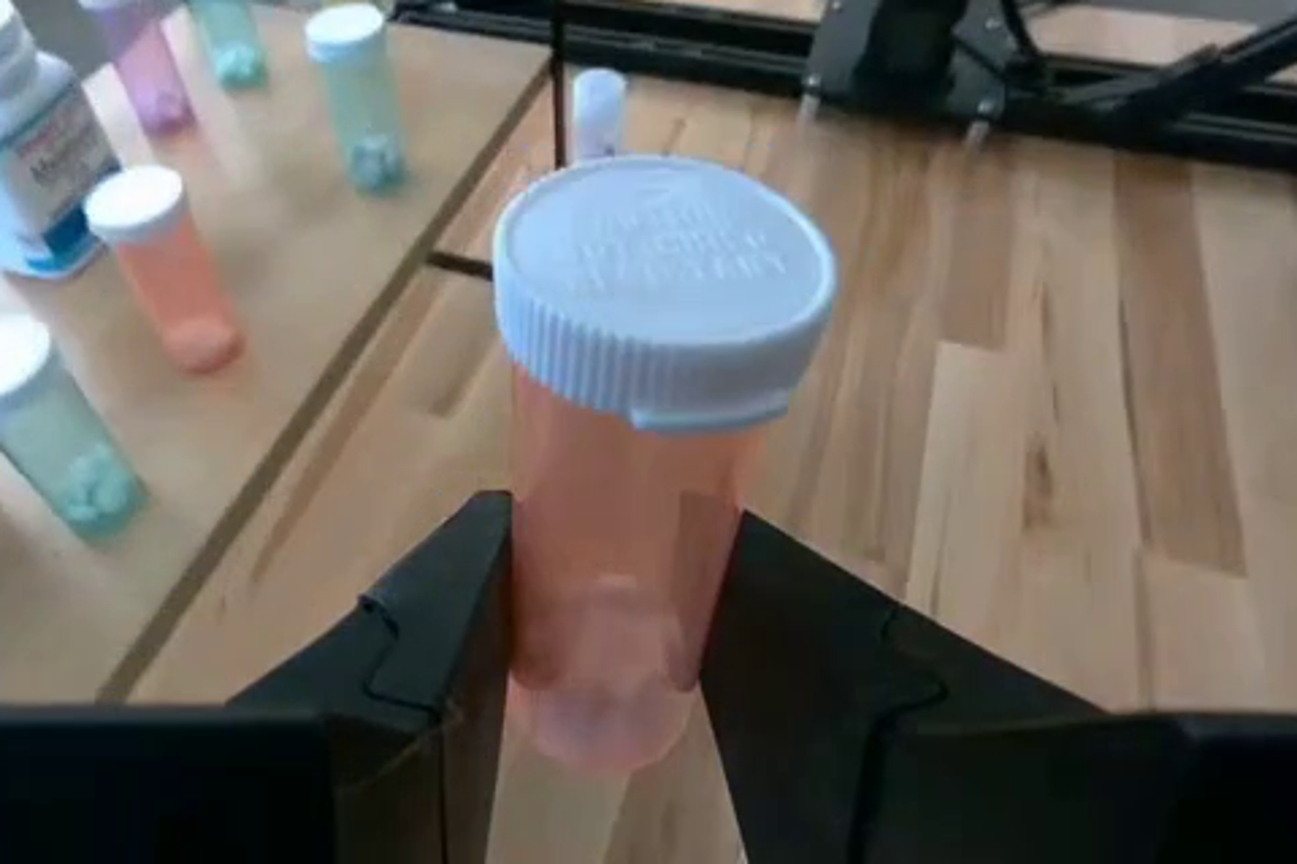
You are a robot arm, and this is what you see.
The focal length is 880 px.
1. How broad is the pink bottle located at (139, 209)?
2.3 cm
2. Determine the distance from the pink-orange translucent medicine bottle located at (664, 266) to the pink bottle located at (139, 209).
20.3 cm
